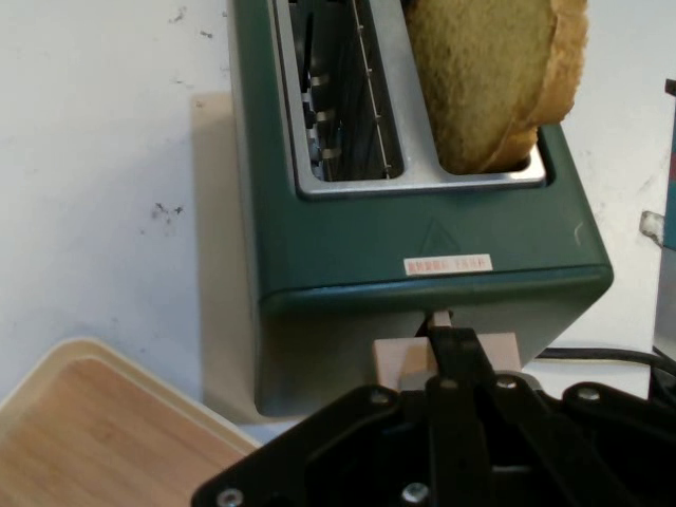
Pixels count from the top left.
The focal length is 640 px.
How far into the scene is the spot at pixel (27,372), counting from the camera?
about 35.9 cm
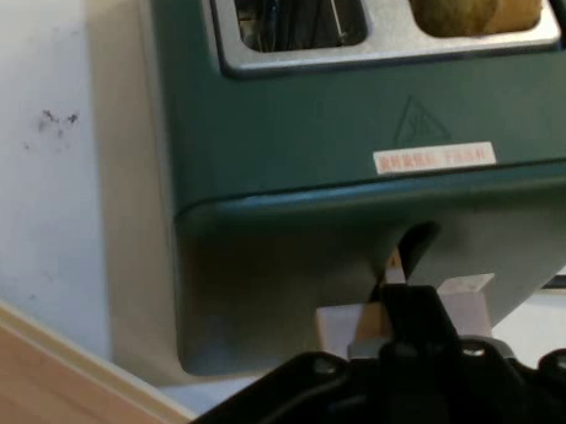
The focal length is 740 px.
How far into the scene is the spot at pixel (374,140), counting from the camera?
about 18.6 cm
